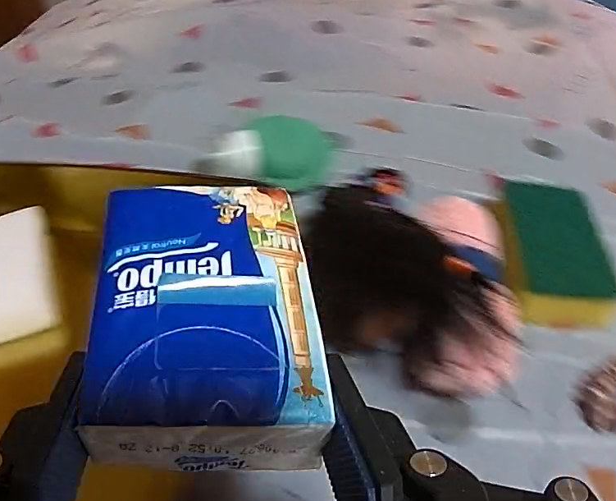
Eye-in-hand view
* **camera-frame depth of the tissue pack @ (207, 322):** 4 inches.
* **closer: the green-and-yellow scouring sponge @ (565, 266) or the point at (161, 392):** The point at (161, 392).
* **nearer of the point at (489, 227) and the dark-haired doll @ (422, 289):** The dark-haired doll @ (422, 289).
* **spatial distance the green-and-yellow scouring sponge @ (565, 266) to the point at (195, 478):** 9 inches.
